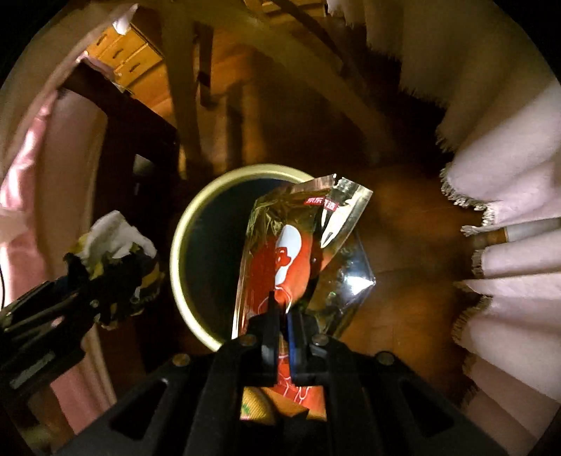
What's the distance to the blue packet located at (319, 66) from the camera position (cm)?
Not in this picture
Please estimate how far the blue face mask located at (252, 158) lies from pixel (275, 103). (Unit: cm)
Not in the image
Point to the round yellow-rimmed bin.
(175, 253)
